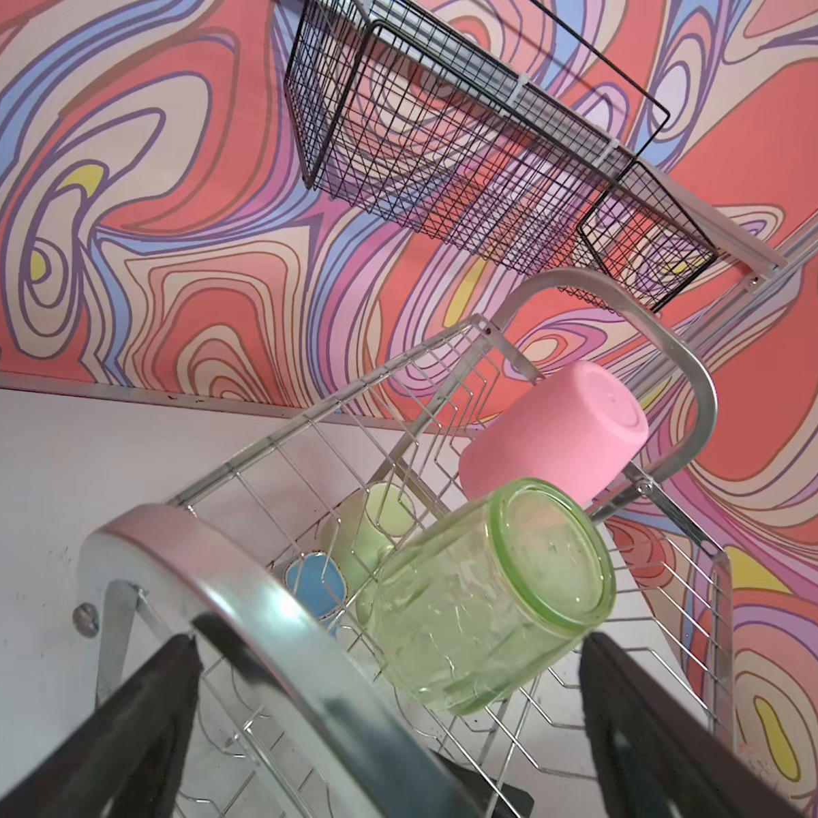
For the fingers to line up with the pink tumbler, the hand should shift 10.5 centimeters right.
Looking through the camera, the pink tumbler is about 26.1 centimeters away.
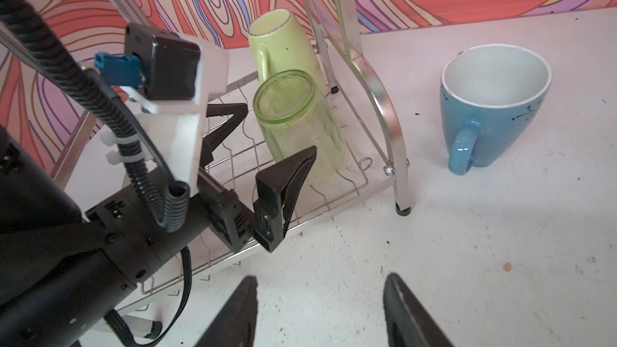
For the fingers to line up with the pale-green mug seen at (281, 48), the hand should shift 3.6 centimeters left.
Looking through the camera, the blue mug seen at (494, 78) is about 26.2 centimeters away.
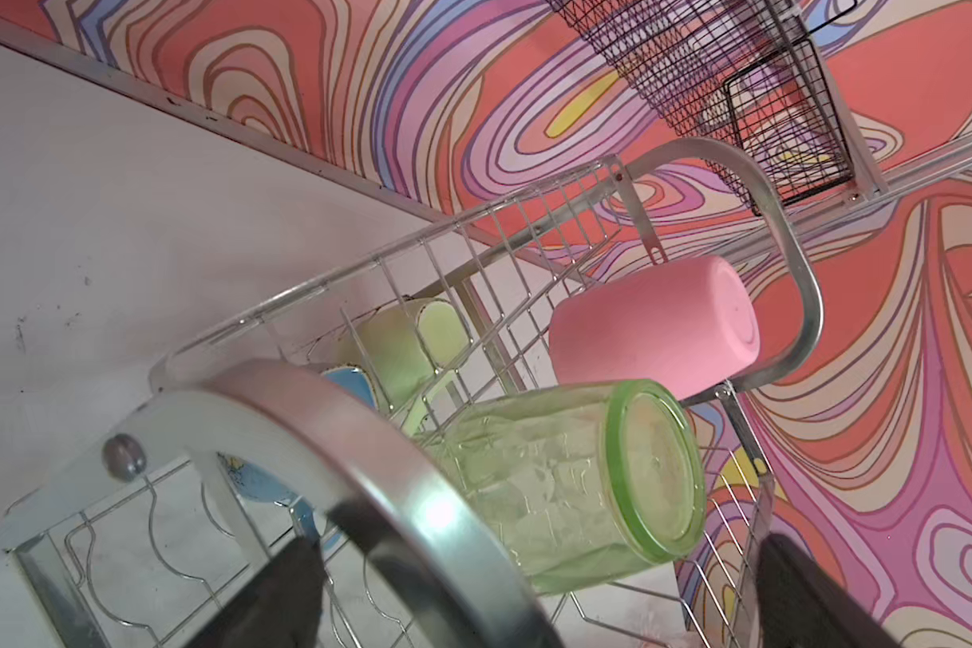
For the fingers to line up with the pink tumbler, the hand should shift 6.9 centimeters right.
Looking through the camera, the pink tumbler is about 28.2 centimeters away.
